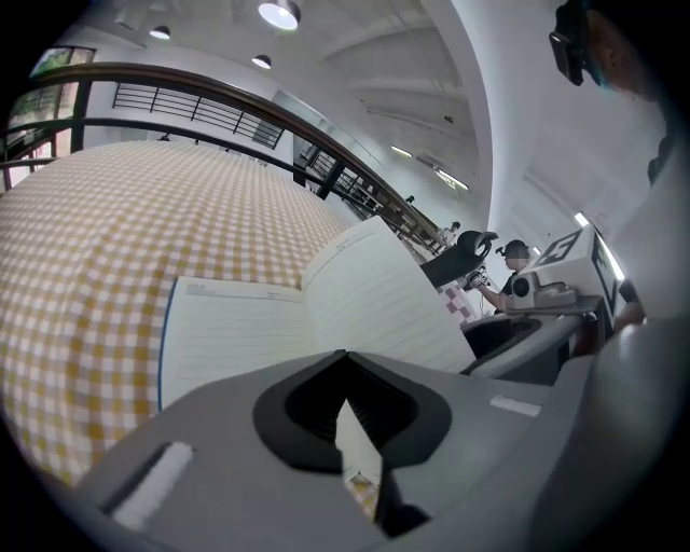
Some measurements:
> Does pixel 295,344 or pixel 205,332 sit farther from the camera?
pixel 295,344
> What is the distance between pixel 205,332 and pixel 244,229, measured point to point?
approx. 7.0 inches
> Please determine how far apart pixel 445,170 and pixel 283,320 are.
approx. 278.3 inches
> Depth to pixel 244,229, please.
approx. 9.2 inches
> Pick the farther one: pixel 240,320 or pixel 445,170.
pixel 445,170
